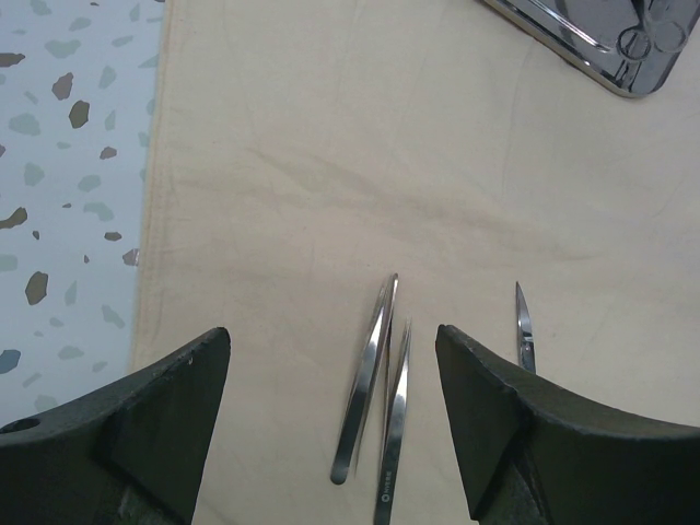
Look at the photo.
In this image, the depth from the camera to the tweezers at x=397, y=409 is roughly 27 cm.
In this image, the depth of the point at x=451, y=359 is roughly 13 cm.
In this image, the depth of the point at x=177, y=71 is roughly 30 cm.
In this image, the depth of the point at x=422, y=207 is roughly 30 cm.
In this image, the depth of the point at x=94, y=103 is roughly 29 cm.
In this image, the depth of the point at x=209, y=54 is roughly 30 cm.
